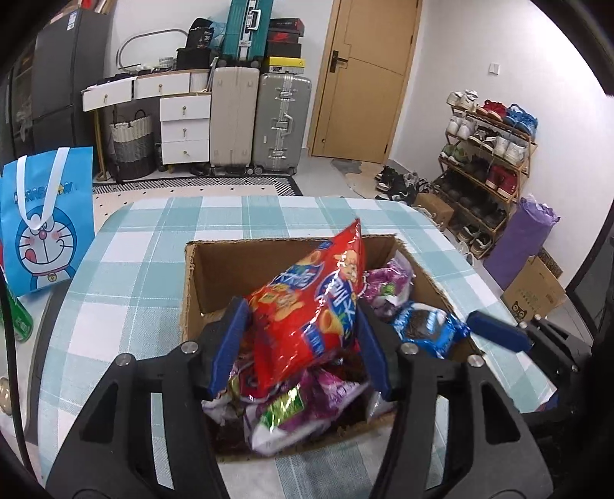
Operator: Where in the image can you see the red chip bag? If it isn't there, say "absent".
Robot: x=311, y=311
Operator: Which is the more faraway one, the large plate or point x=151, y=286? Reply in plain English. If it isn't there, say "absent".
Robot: absent
